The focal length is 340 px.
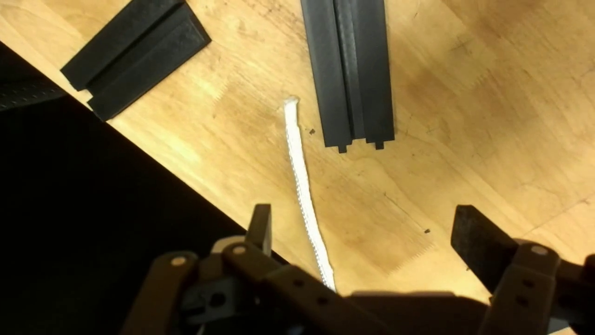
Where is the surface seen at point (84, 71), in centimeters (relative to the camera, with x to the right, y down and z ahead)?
(-21.5, -9.8, 34.3)

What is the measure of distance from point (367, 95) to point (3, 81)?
43.3 centimetres

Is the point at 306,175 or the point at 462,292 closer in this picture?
the point at 306,175

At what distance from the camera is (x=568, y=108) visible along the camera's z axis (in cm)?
28.2

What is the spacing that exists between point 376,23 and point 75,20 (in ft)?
0.951

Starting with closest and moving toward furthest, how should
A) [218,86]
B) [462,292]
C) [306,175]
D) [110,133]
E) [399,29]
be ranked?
1. [399,29]
2. [218,86]
3. [306,175]
4. [462,292]
5. [110,133]

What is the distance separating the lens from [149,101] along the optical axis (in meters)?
0.360

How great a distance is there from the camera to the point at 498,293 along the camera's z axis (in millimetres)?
87

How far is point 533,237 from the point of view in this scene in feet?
1.122

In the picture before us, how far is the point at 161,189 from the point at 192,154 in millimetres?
109

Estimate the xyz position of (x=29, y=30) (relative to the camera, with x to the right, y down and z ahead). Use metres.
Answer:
(-0.276, -0.143, 0.350)

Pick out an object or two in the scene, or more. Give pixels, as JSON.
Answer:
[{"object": "white cable", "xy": [304, 190]}]

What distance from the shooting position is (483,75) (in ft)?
0.930

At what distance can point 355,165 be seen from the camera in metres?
0.347

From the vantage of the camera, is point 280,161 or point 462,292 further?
point 462,292

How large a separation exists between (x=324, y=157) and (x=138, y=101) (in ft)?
0.674

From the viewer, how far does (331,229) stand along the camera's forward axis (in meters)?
0.391

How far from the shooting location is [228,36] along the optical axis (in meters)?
0.311
